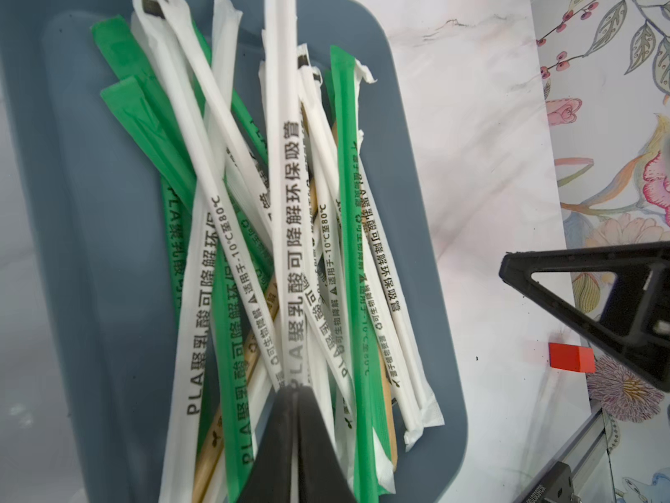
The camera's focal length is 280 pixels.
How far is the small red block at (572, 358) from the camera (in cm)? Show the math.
Actual size ≈ 5.9 cm
Edges: (549, 355), (594, 361)
Size in pixels = √((594 - 549)² + (361 - 355)²) = 45 px
Depth = focal length × actual size / size in pixels = 280 × 5.9 / 45 = 36.7 cm
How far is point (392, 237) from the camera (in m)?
0.19
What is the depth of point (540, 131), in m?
0.46
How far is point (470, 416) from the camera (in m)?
0.26
